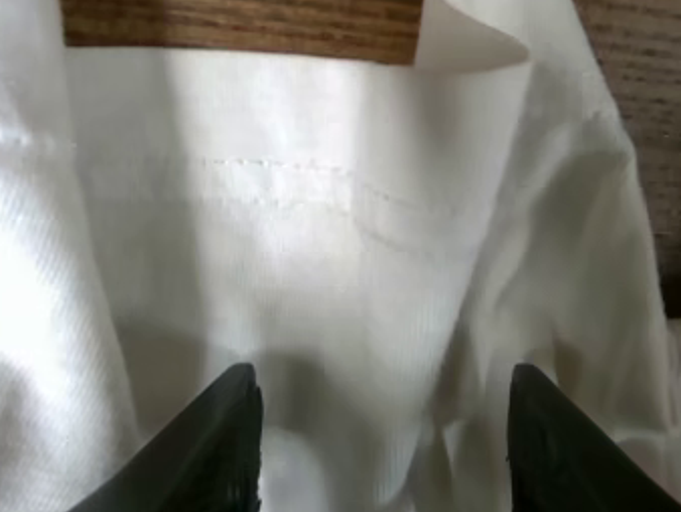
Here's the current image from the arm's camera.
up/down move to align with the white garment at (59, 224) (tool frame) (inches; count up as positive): 1
